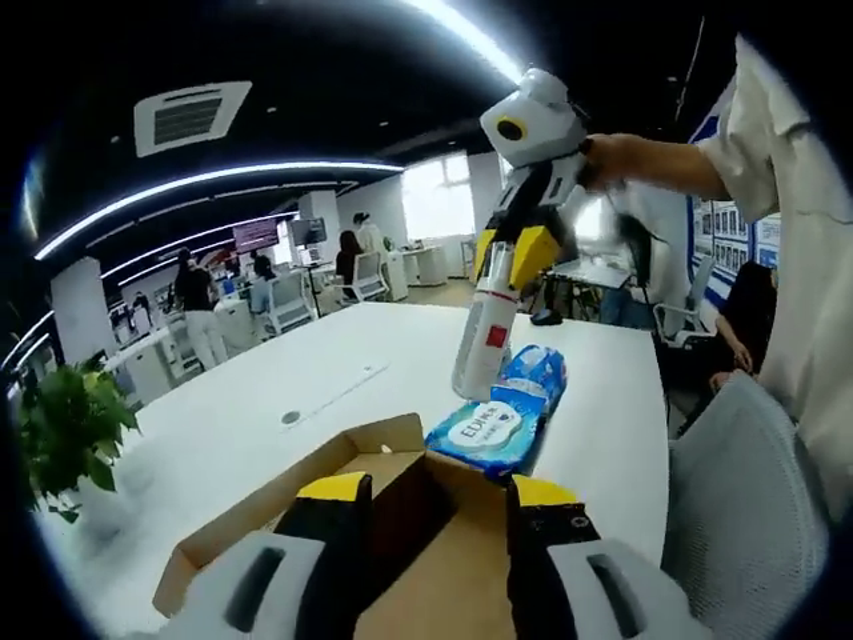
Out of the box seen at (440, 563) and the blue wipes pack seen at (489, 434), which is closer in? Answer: box
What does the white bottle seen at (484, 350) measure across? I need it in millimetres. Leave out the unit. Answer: 31
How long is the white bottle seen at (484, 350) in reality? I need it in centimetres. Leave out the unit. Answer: 12.1
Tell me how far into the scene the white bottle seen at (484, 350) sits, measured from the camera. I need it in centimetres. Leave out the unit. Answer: 19.9
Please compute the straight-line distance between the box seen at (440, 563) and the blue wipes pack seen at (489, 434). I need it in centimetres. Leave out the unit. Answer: 16.9
